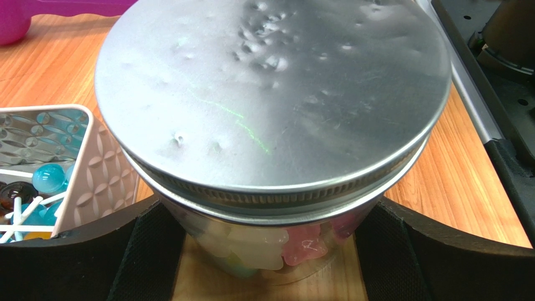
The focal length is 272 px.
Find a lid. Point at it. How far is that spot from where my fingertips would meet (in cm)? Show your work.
Where the fingertips would meet: at (269, 187), depth: about 14.9 cm
Lid: at (270, 94), depth: about 5.8 cm
Ahead = object depth - fingertip depth = 5.8 - 14.9 = -9.1 cm
Right of the fingertips: about 0.1 cm
Down from the fingertips: about -3.1 cm
Straight-line distance = sqrt(ahead^2 + right^2 + down^2) = sqrt((-9.1)^2 + 0.1^2 + (-3.1)^2) = 9.6 cm
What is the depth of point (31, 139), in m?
0.139
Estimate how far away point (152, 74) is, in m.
0.061
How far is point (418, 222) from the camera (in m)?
0.091
